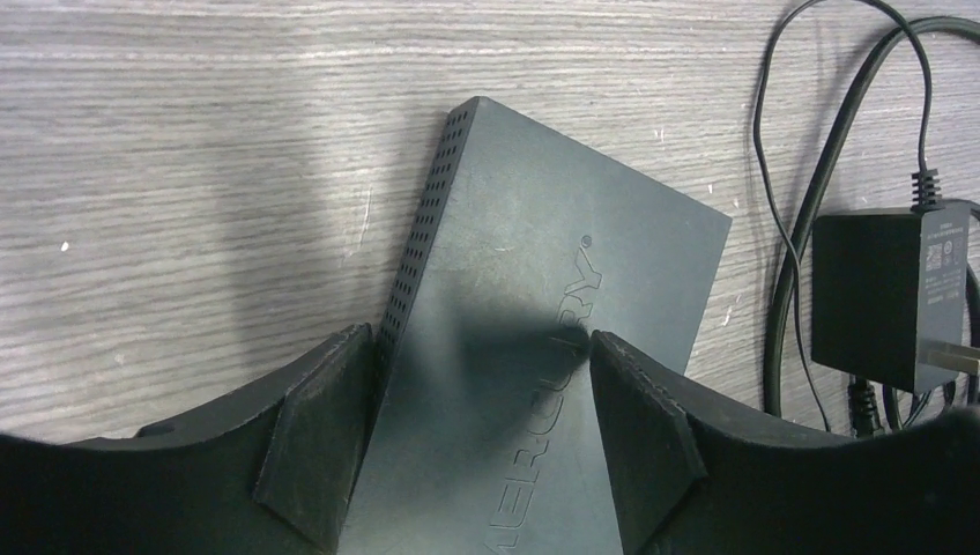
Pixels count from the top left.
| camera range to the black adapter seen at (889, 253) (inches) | 7.7 |
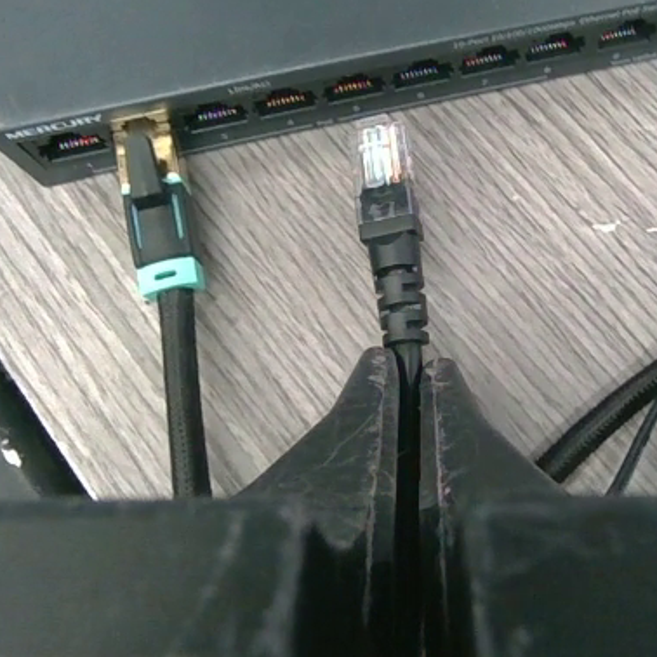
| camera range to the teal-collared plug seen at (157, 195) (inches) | 5.5 |
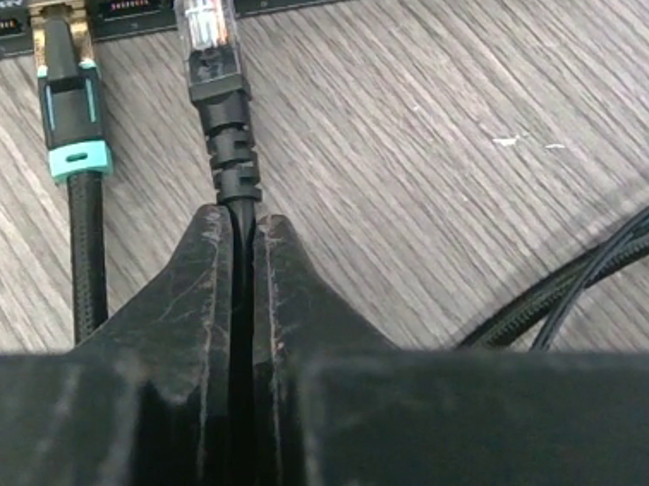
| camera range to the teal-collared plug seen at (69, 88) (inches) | 5.7 |
